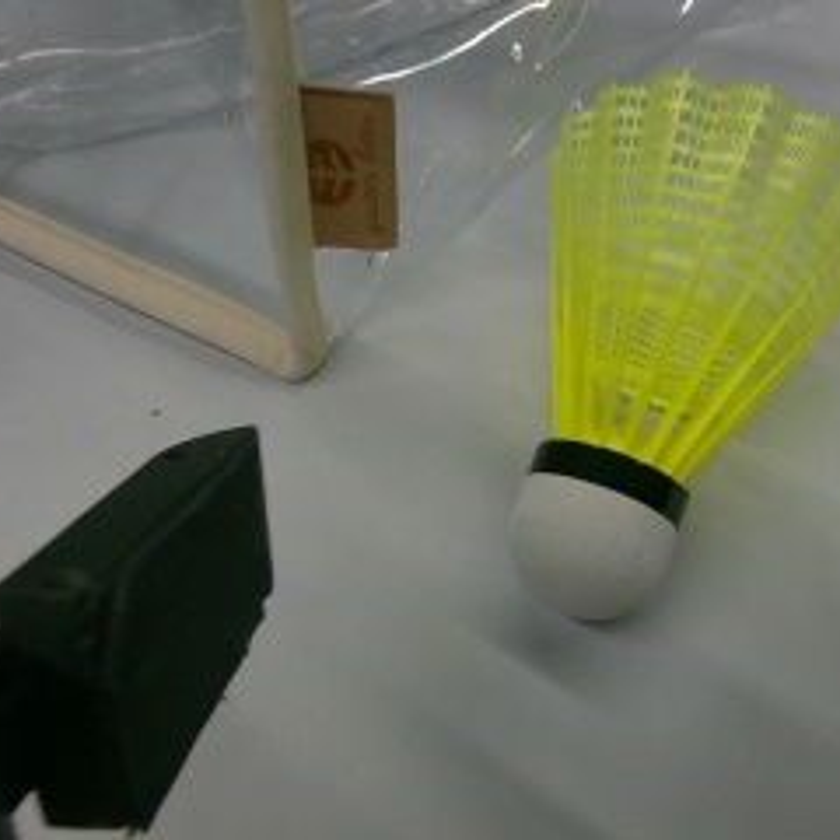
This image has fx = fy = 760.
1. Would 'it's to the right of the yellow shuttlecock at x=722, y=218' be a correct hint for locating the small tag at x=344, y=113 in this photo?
no
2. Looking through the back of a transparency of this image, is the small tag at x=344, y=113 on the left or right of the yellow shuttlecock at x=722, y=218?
right
